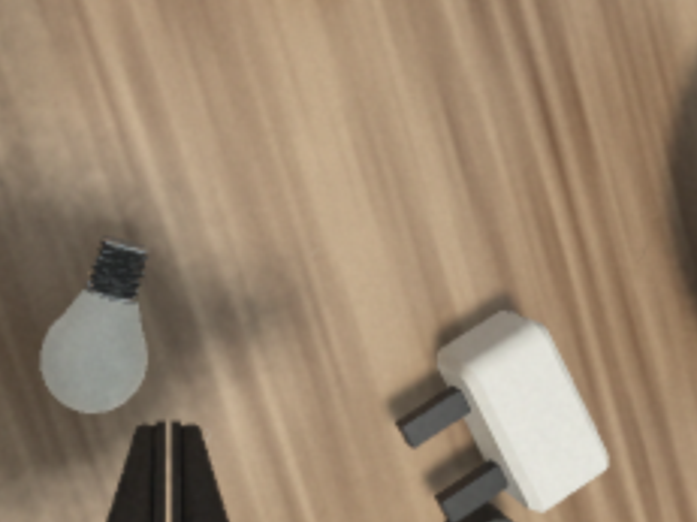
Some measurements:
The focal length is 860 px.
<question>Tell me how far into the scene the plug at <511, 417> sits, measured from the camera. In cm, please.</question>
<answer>21 centimeters</answer>
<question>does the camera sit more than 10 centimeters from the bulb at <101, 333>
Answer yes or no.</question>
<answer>yes</answer>
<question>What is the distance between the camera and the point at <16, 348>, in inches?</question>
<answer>7 inches</answer>
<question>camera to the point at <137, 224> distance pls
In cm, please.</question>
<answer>19 centimeters</answer>
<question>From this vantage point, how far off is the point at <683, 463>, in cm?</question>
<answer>26 centimeters</answer>
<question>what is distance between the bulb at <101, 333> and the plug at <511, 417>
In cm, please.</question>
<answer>10 centimeters</answer>
